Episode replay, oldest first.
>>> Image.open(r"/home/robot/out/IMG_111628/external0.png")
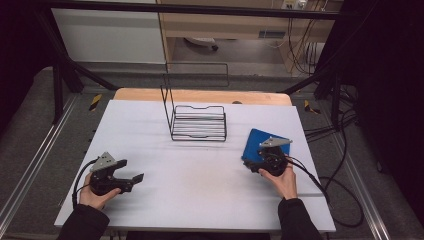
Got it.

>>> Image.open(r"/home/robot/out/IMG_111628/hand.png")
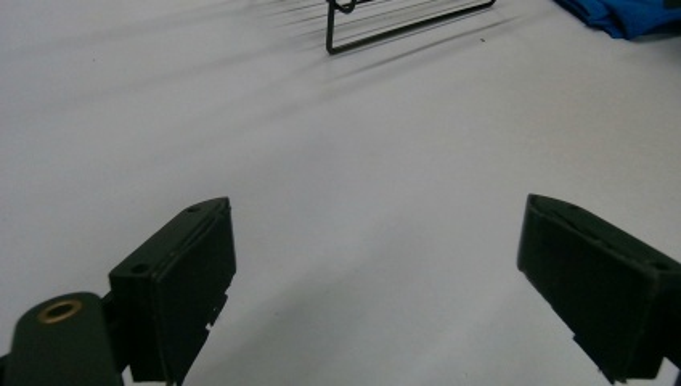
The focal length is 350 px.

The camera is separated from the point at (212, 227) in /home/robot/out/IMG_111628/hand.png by 80 millimeters.
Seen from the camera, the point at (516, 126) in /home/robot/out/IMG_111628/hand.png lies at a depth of 219 millimeters.
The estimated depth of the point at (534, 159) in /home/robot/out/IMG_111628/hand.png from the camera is 201 millimeters.
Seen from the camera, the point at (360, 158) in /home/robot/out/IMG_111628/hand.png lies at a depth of 187 millimeters.
